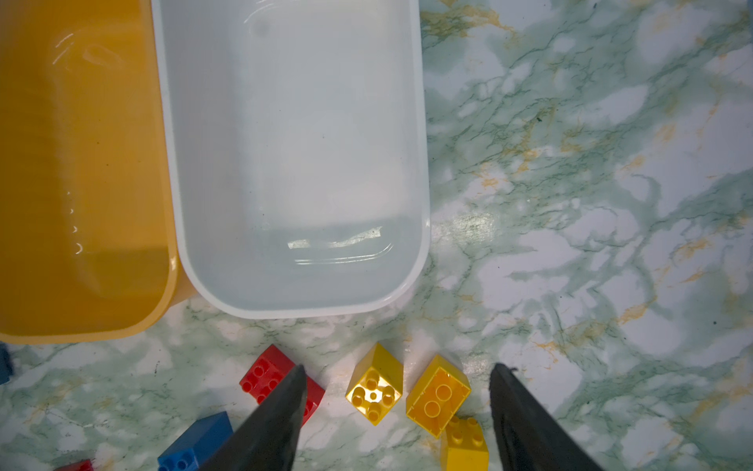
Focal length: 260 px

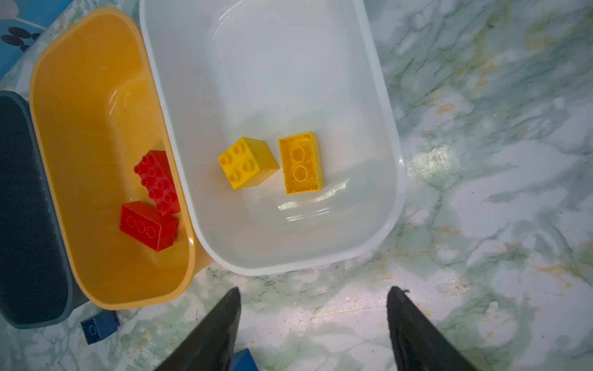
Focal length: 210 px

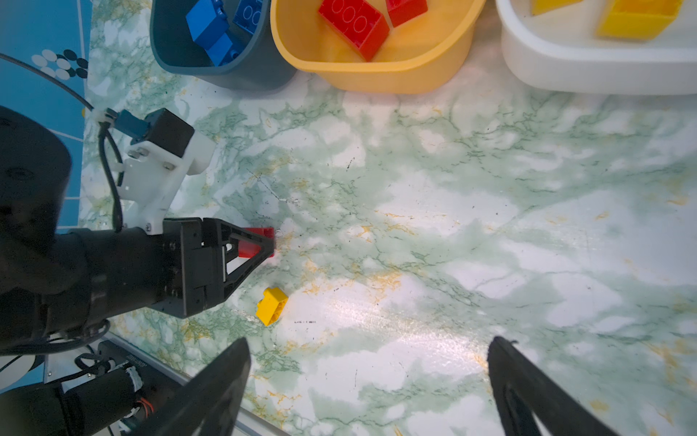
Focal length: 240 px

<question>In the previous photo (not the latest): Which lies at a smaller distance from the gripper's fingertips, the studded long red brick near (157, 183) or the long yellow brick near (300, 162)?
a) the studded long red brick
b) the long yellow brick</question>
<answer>b</answer>
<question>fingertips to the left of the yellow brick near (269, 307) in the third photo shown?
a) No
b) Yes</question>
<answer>a</answer>
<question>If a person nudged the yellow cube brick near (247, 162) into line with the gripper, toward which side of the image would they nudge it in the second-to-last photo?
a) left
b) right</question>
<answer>b</answer>
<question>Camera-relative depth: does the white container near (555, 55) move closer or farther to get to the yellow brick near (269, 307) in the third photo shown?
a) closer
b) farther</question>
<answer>b</answer>
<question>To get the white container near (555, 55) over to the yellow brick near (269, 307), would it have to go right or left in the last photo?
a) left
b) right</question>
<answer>a</answer>
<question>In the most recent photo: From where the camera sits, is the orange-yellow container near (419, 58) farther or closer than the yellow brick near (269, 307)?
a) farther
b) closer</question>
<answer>b</answer>
